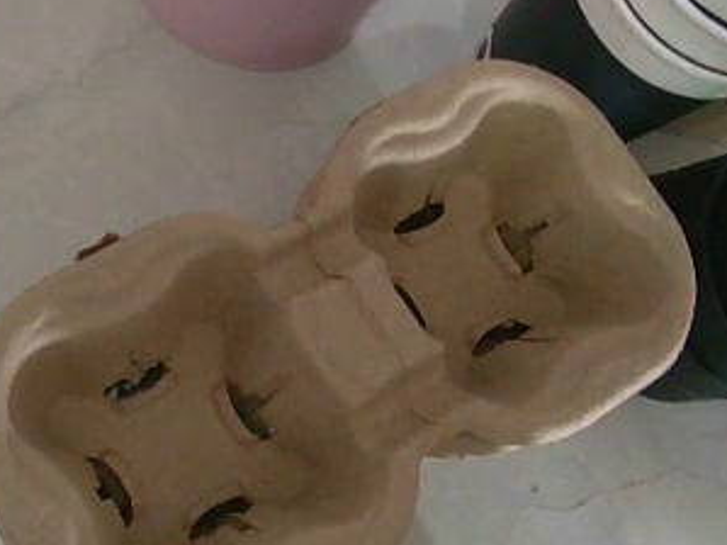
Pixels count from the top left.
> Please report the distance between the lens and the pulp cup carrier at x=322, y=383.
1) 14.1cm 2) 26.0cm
2)
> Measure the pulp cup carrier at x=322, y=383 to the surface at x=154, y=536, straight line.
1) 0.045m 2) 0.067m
2)
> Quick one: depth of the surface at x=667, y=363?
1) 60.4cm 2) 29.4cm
2)
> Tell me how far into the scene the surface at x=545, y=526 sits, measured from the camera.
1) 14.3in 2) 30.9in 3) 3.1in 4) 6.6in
1)
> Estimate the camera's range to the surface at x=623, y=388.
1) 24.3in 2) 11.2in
2)
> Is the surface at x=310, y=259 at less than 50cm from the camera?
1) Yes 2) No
1)
